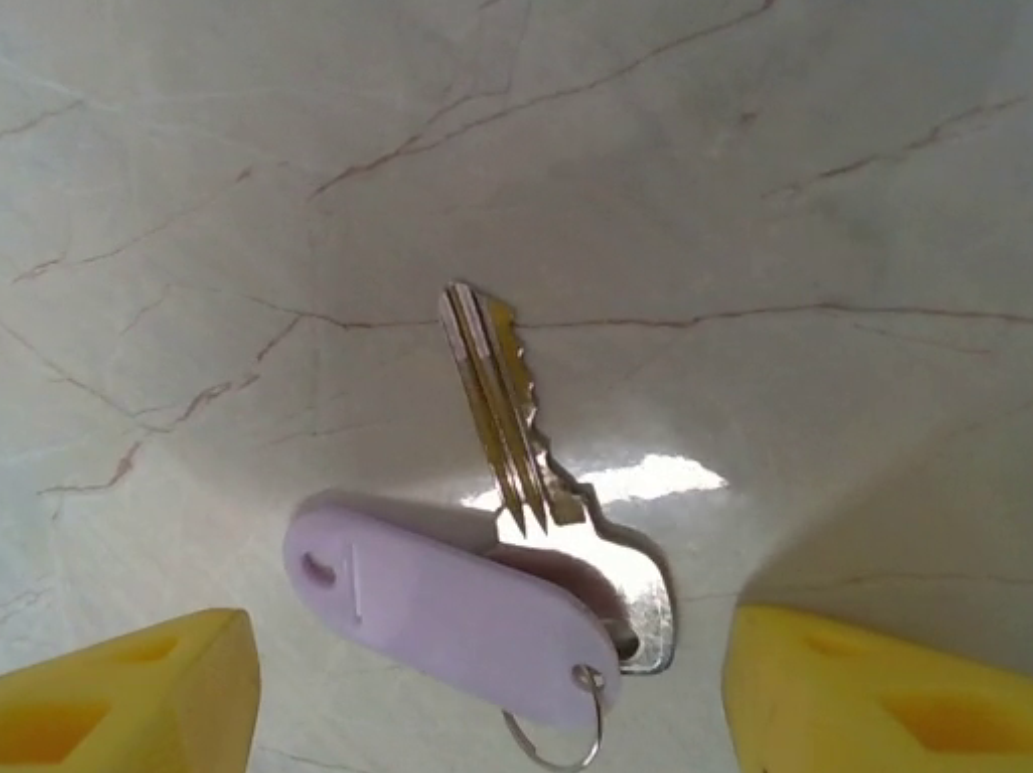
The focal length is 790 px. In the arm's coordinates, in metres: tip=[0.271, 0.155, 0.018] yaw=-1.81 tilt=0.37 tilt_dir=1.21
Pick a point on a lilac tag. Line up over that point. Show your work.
Lilac tag: at (446, 598)
Where the gripper would land: (512, 597)
Error right in the image ≈ -0.009 m
Error up in the image ≈ -0.003 m
Image right, in the arm's axes = (cos(yaw), sin(yaw)) = (cos(-1.81), sin(-1.81)) = (-0.237, -0.972)
Image up, in the arm's axes = (-sin(yaw), cos(yaw)) = (0.972, -0.237)
Move = error right × image right + error up × image up = -0.009 × (-0.237, -0.972) + (-0.003) × (0.972, -0.237) = (-0.001, 0.009) m
Target = tip + move = (0.271, 0.155) + (-0.001, 0.009) = (0.270, 0.164) m
Distance to move = √((-0.001)² + 0.009²) = 0.009 m
Lined up to begin with (within 0.02 m)? 0.009 < 0.02, so yes
